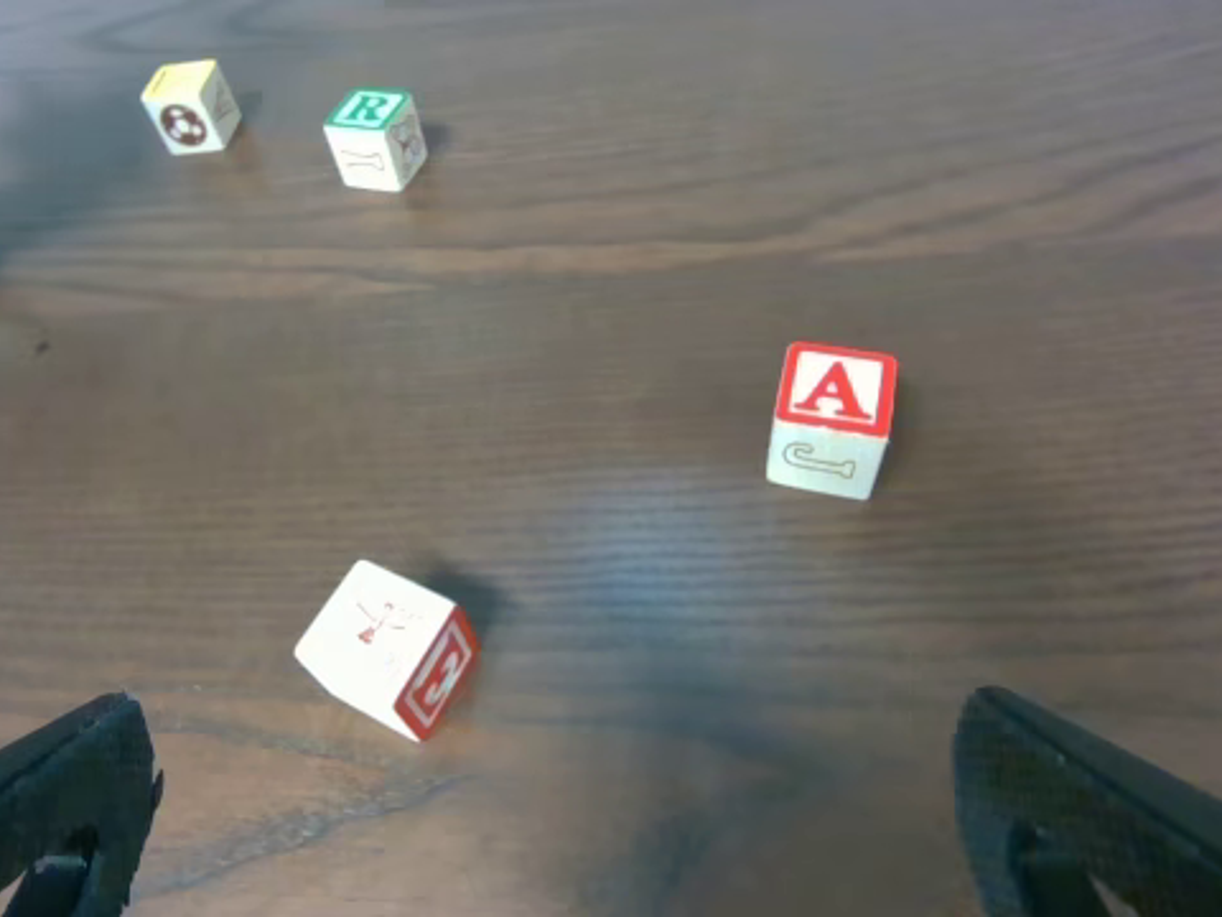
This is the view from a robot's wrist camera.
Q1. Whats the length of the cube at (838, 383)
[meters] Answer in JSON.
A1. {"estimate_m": 0.040}

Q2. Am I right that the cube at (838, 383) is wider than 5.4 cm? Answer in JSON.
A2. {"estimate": false}

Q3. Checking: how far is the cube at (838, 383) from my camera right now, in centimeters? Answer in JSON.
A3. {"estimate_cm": 22.5}

